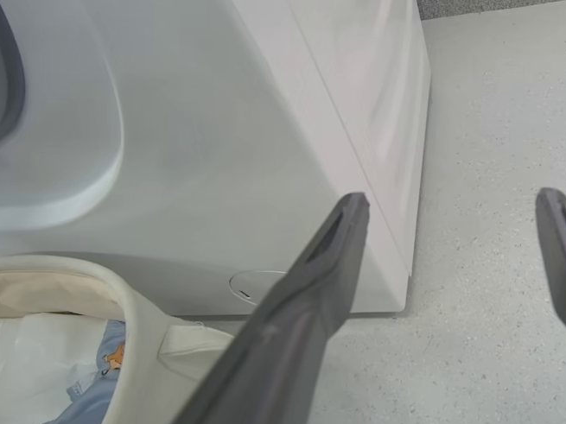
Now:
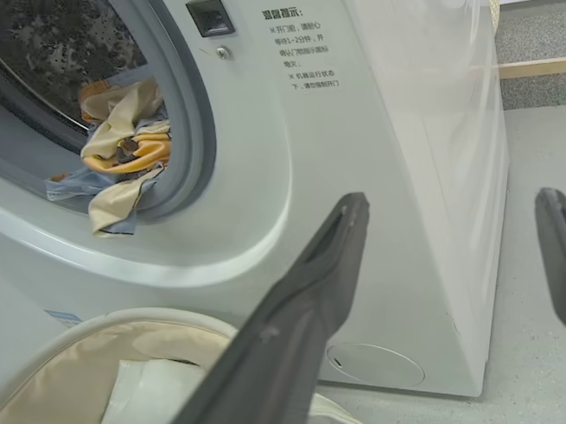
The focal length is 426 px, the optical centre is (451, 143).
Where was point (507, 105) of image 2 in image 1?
[427, 14]
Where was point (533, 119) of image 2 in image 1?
[456, 28]
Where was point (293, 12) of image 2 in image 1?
out of view
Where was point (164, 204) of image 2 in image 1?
out of view
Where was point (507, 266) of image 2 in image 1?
[431, 179]
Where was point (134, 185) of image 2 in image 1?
out of view
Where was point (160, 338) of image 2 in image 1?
[27, 289]
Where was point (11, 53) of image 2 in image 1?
out of view
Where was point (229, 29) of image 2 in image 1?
out of view
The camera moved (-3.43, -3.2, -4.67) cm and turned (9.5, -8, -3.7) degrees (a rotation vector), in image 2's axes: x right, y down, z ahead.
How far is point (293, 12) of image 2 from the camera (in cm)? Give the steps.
In image 1: out of view, so can't triangulate
Depth by eye ≈ 21.5 cm
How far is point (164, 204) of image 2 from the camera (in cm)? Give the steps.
In image 1: out of view, so can't triangulate
Depth by eye ≈ 37.0 cm
